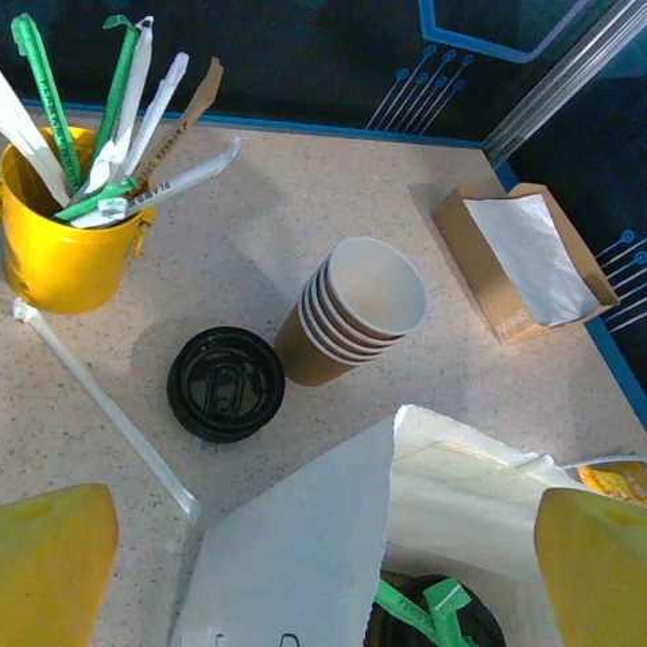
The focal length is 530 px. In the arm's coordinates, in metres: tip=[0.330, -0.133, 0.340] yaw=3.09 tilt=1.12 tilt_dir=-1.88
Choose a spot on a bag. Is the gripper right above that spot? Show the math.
Bag: at (305, 541)
Spot straight below the gripper: (88, 621)
Error right in the image: about 0.056 m
Error up in the image: about 0.022 m
Image right, in the arm's axes = (cos(yaw), sin(yaw)) = (cos(3.09), sin(3.09)) = (-0.999, 0.052)
Image up, in the arm's axes = (-sin(yaw), cos(yaw)) = (-0.052, -0.999)
Move = error right * image right + error up * image up = 0.056 * (-0.999, 0.052) + 0.022 * (-0.052, -0.999) = (-0.057, -0.019) m
Goal = tip + move = (0.330, -0.133) + (-0.057, -0.019) = (0.273, -0.152) m
Distance to move = sqrt((-0.057)^2 + (-0.019)^2) = 0.060 m
Lined up (within 0.02 m)? 0.060 >= 0.02, so no
